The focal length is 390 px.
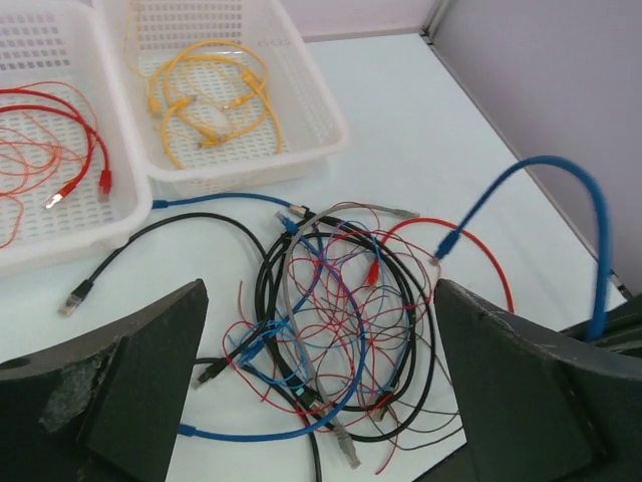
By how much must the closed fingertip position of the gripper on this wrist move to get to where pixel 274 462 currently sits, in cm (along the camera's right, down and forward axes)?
(-5.1, 21.0, 25.7)

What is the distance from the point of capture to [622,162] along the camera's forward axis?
0.660 m

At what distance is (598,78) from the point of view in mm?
654

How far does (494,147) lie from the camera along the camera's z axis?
744 mm

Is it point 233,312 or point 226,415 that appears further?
point 233,312

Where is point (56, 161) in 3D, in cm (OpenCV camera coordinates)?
(-33.8, -10.4, 48.9)

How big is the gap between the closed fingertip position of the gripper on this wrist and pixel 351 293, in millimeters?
369

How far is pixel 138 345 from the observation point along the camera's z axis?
0.313 feet

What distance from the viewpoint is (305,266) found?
1.705 ft

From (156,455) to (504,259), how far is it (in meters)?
0.611

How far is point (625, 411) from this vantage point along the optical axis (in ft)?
0.185

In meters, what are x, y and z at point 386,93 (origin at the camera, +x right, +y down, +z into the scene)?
(0.117, -0.282, 0.733)

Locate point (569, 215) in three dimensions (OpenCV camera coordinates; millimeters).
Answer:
(470, -55, 747)

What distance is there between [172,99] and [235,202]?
195 mm

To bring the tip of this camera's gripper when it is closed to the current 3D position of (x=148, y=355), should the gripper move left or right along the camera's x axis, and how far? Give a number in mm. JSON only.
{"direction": "left", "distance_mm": 43}

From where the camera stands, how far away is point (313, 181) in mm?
591

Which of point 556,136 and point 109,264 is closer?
point 109,264

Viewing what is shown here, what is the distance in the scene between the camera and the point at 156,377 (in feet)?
0.344

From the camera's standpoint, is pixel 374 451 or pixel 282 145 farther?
pixel 282 145

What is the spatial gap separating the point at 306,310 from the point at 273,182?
19.5cm

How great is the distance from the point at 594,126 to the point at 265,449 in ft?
2.406

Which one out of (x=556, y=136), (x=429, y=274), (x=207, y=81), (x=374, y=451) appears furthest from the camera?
(x=556, y=136)

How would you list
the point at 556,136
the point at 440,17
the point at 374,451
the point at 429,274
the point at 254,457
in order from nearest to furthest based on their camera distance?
1. the point at 254,457
2. the point at 374,451
3. the point at 429,274
4. the point at 556,136
5. the point at 440,17

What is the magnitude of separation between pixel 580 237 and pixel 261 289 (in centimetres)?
58.9

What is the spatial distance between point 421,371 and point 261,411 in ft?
0.674

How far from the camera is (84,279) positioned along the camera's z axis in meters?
0.439

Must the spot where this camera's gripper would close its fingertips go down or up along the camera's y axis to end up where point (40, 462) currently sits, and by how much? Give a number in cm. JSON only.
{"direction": "down", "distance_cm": 2.0}
